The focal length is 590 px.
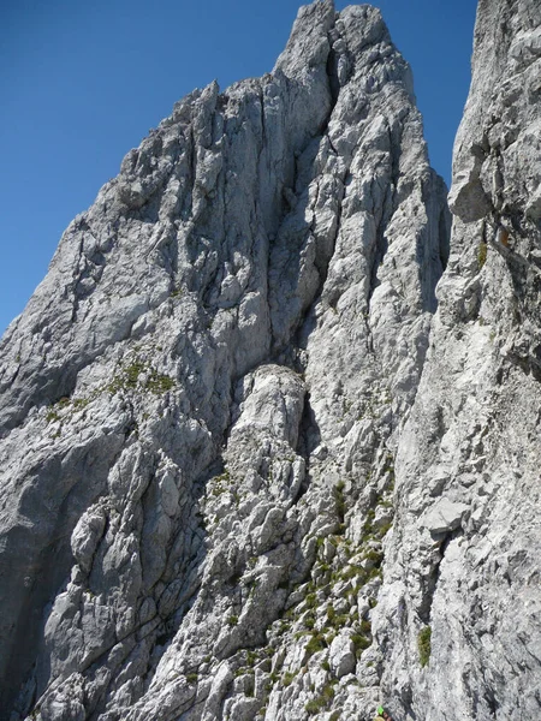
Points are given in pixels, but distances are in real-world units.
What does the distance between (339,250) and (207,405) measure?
1391 centimetres

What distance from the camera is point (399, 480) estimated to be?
22.1 m

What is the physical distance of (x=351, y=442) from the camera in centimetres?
3031

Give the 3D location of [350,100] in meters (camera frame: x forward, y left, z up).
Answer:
(45.53, -6.19, 20.14)

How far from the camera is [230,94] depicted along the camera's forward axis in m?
45.1

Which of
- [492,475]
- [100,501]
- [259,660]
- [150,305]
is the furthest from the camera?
[150,305]

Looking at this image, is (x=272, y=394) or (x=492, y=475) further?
(x=272, y=394)

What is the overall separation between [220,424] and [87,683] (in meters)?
13.9

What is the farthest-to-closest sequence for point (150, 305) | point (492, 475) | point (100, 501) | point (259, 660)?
1. point (150, 305)
2. point (100, 501)
3. point (259, 660)
4. point (492, 475)

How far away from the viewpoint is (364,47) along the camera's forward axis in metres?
48.8

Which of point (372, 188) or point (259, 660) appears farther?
point (372, 188)

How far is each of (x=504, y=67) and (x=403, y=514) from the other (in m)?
14.4

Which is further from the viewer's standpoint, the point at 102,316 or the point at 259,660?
the point at 102,316

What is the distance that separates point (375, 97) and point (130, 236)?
21764 mm

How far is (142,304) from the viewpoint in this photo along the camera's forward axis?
36531 millimetres

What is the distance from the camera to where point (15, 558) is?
28.3 meters

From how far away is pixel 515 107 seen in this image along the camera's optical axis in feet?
46.3

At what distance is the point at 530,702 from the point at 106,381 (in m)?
26.7

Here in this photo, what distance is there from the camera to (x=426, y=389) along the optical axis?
70.1ft

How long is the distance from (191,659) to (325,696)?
21.0 feet

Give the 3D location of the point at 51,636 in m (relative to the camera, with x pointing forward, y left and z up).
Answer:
(26.66, 9.94, -12.50)

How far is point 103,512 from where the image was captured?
95.0 feet

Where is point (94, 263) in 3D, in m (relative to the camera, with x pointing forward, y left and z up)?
(39.47, 11.81, 6.49)
